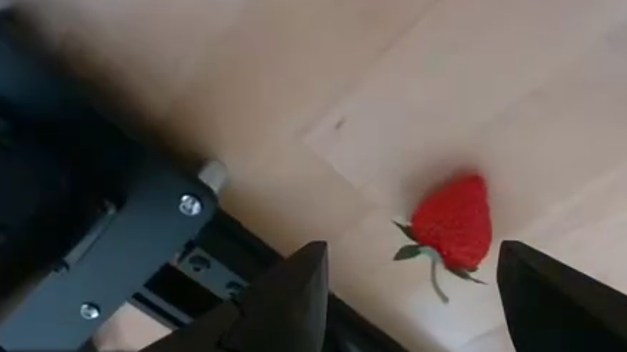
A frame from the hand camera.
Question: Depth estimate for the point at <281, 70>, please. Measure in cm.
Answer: 16.5 cm

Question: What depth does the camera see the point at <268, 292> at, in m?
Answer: 0.080 m

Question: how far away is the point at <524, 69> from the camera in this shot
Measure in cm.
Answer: 14.9 cm

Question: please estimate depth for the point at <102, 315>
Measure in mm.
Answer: 187 mm

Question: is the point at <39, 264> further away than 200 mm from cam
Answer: No

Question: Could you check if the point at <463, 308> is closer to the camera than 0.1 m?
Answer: No

